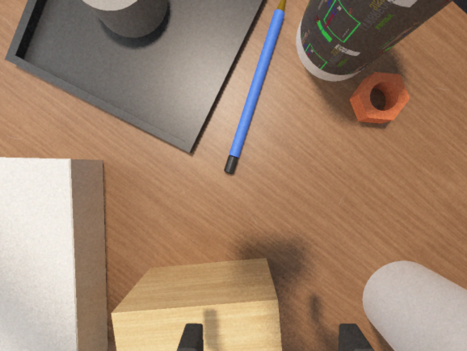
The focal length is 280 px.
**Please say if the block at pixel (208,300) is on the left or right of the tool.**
left

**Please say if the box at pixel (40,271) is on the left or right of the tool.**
left

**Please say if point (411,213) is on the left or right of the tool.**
right

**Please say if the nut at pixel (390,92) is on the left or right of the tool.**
right

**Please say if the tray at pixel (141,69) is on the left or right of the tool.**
left

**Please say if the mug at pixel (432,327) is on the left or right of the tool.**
right

